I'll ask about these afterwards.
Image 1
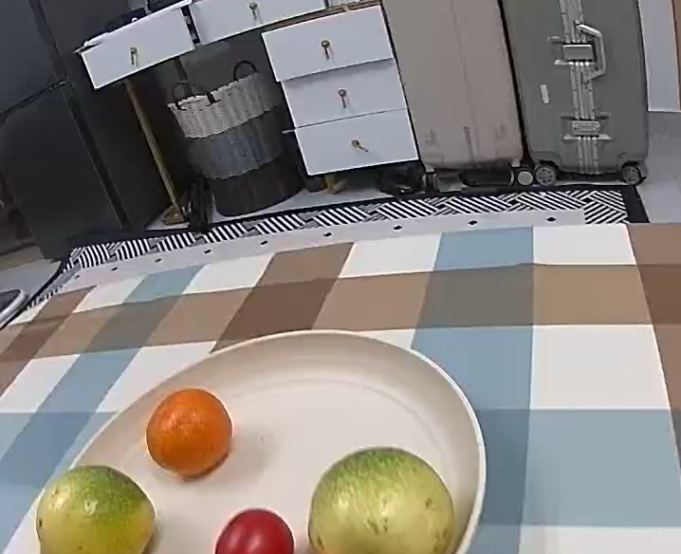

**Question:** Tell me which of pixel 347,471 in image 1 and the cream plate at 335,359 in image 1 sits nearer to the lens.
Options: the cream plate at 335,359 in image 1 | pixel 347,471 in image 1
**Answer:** pixel 347,471 in image 1

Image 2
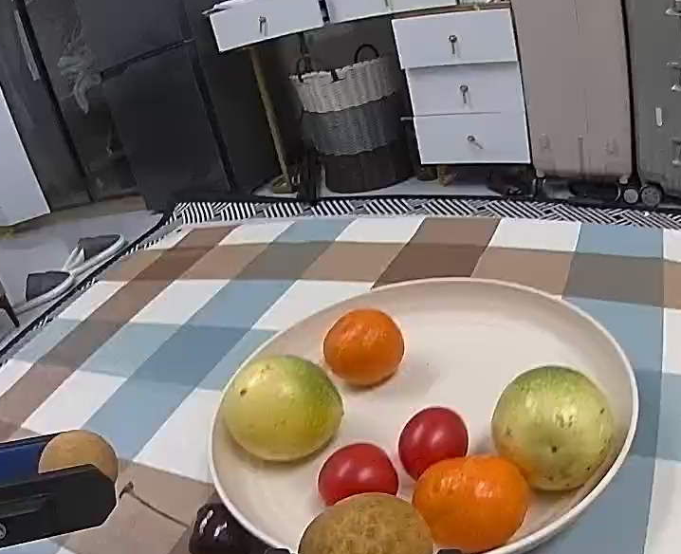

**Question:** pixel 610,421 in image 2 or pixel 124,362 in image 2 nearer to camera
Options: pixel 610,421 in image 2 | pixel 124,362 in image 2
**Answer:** pixel 610,421 in image 2

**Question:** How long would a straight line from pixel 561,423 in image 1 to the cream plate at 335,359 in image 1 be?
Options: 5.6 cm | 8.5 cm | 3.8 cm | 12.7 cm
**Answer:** 12.7 cm

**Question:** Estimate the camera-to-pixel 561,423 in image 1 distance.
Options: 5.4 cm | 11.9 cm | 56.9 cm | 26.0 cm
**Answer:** 26.0 cm

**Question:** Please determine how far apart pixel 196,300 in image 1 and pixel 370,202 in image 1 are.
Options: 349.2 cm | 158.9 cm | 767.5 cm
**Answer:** 158.9 cm

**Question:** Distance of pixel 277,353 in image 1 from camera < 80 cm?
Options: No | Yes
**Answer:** Yes

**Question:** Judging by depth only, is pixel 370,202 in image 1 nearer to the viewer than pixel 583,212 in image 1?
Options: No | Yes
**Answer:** No

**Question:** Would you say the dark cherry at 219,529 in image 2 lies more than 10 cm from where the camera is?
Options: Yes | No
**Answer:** Yes

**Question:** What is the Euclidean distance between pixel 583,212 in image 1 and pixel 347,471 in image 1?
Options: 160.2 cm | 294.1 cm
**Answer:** 160.2 cm

